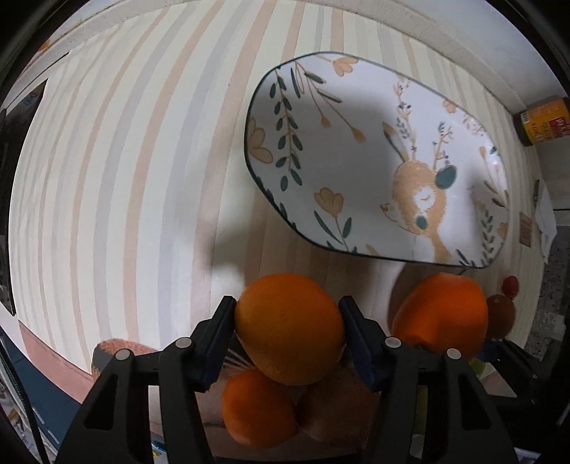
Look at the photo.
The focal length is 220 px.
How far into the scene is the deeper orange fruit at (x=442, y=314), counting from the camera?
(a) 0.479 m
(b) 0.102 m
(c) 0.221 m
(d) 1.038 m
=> (b)
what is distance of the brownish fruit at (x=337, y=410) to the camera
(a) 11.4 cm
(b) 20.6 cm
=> (a)
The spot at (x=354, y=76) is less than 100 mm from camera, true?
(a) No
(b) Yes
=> (a)
